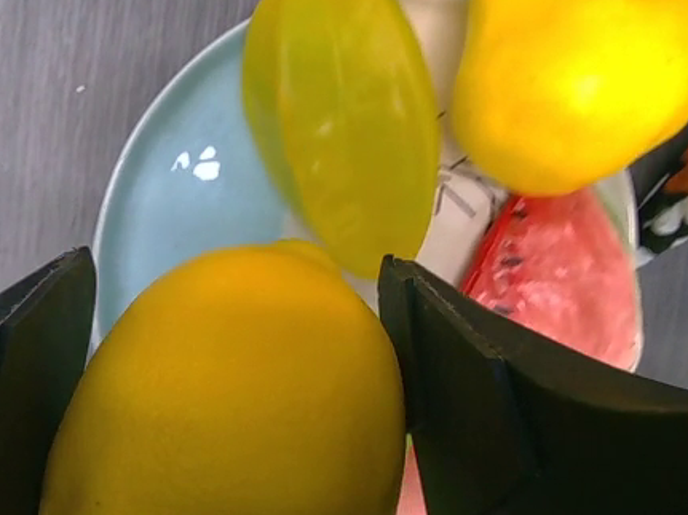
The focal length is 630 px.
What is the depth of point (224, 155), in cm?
21.0
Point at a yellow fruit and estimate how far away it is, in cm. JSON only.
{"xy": [222, 474], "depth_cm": 8.5}
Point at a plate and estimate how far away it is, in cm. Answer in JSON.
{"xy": [165, 220], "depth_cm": 20.8}
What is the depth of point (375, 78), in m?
0.165
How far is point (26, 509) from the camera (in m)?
0.097
